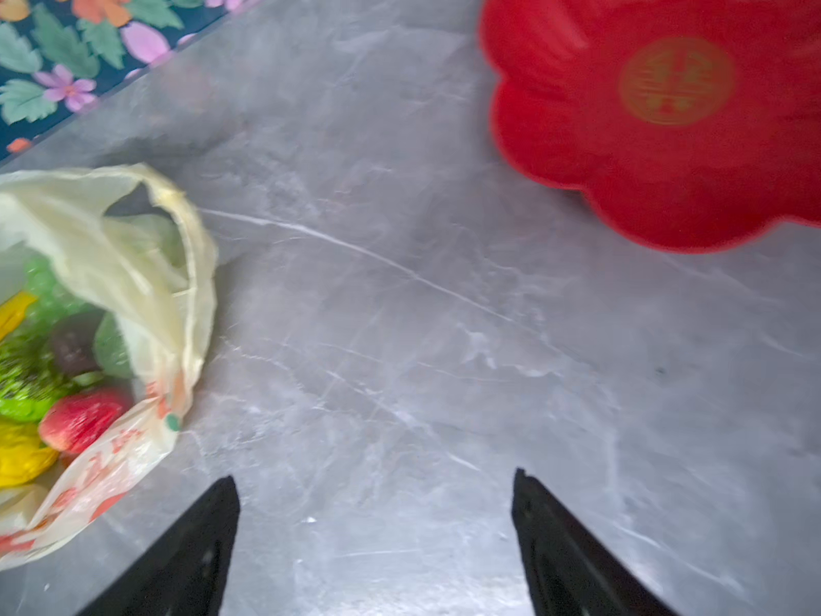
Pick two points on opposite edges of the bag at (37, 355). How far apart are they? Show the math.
Real span ≈ 29.3 cm
Opposite edges: (37, 171), (37, 557)
Span in the image = 557 − 171 = 386 px
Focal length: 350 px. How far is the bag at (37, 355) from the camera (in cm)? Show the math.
Depth = focal length × real span ÷ span in the image = 350 × 29.3 ÷ 386 = 26.6 cm
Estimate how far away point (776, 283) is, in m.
0.199
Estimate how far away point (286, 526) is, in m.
0.265
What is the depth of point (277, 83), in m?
0.342
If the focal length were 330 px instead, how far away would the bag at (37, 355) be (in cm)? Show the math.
Depth = focal length × real span ÷ span in the image = 330 × 29.3 ÷ 386 = 25.0 cm
